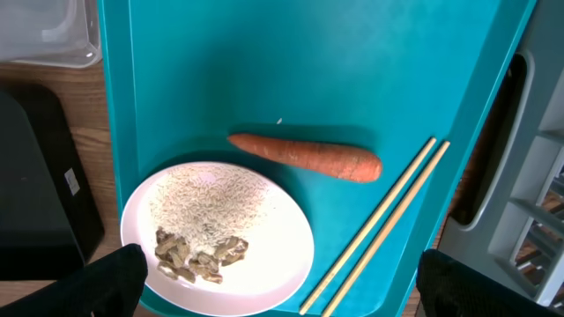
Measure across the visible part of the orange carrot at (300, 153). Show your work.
Physical size ≈ 13.3 cm
Opposite edges: (228, 139), (382, 169)
Apparent size = √((382 − 228)² + (169 − 139)²) = 157 px
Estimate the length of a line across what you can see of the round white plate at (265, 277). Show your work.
Physical size ≈ 18.4 cm
Opposite edges: (122, 239), (312, 239)
Apparent size = 312 − 122 = 190 px
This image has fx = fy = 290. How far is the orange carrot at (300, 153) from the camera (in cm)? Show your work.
Distance = focal length × physical size / apparent size = 290 × 13.3 / 157 = 24.6 cm
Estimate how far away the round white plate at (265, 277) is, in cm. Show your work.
Distance = focal length × physical size / apparent size = 290 × 18.4 / 190 = 28.1 cm
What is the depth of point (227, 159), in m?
0.262
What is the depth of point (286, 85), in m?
0.234
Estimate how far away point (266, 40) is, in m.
0.221
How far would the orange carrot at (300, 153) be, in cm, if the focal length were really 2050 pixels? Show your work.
Distance = focal length × physical size / apparent size = 2050 × 13.3 / 157 = 173.7 cm
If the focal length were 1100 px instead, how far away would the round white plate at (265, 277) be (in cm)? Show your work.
Distance = focal length × physical size / apparent size = 1100 × 18.4 / 190 = 106.5 cm
